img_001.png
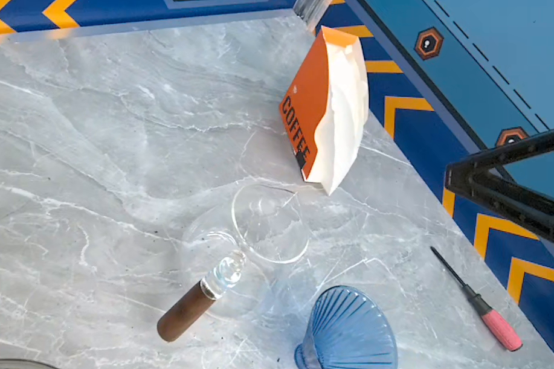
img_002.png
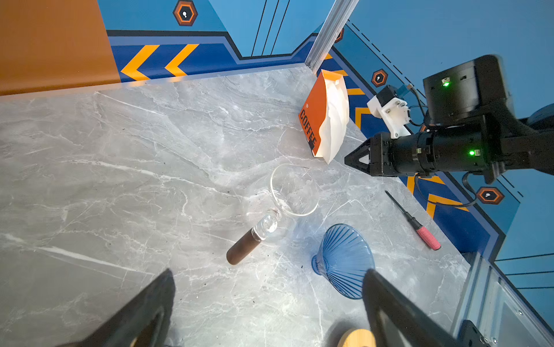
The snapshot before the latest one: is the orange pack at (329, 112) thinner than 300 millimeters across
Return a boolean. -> True
